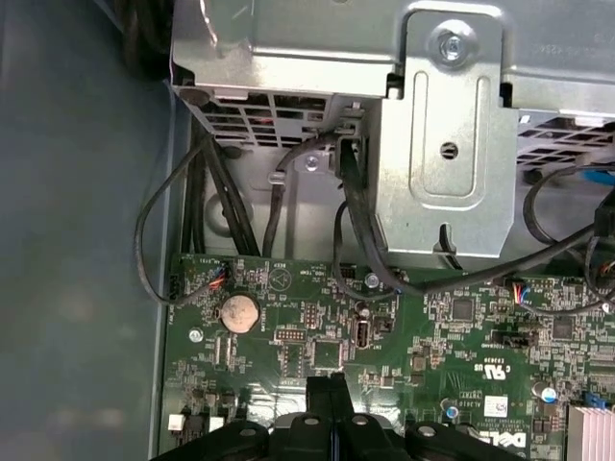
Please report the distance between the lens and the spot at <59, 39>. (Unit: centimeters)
10.7 cm
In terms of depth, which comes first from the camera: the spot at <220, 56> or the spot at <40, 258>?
The spot at <40, 258>
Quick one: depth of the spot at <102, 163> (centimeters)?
13.4 cm
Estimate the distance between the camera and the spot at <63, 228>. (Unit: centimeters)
11.3 cm
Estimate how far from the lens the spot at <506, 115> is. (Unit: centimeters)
13.1 cm
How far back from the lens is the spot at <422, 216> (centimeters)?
12.9 cm
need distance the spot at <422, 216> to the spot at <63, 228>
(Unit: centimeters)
11.3 cm
